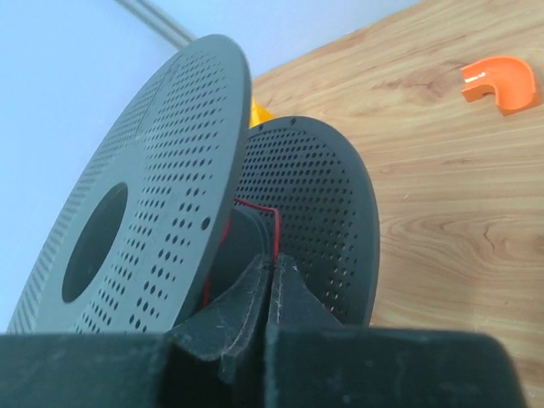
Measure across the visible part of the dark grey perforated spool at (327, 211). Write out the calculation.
Real size ≈ 4.8 cm
Edges: (281, 247), (369, 179)
Size in pixels = √((369 − 281)² + (247 − 179)²) = 111 px
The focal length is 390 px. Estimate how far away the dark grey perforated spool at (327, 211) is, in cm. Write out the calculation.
Depth = focal length × real size / size in pixels = 390 × 4.8 / 111 = 16.9 cm
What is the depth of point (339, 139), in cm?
17.2
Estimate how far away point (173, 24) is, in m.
0.714
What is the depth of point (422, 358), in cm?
3.2
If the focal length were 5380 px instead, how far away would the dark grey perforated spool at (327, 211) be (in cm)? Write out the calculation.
Depth = focal length × real size / size in pixels = 5380 × 4.8 / 111 = 232.6 cm
